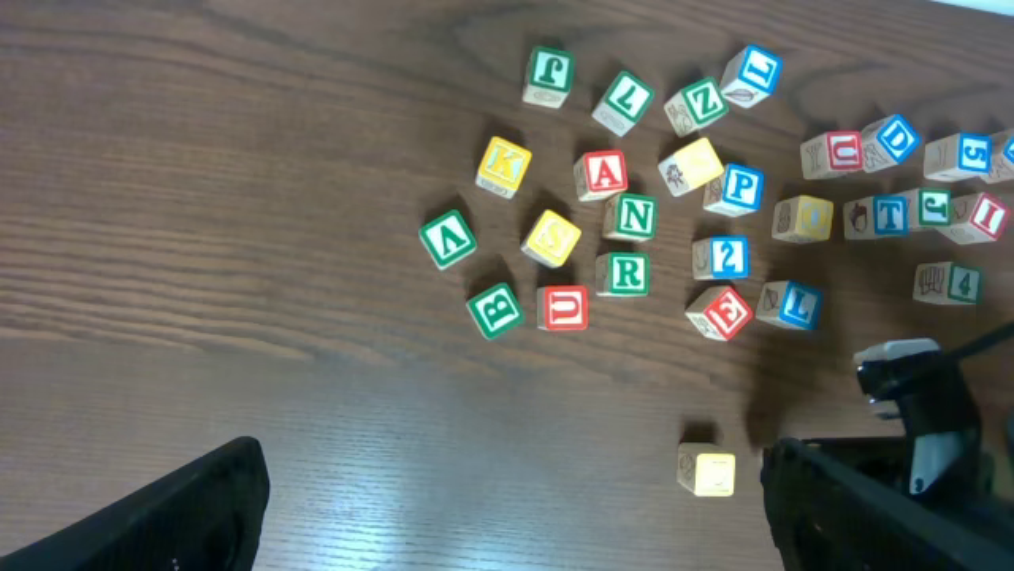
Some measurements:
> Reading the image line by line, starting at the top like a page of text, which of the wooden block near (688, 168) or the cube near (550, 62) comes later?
the wooden block
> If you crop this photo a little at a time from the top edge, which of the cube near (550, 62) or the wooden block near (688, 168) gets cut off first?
the cube
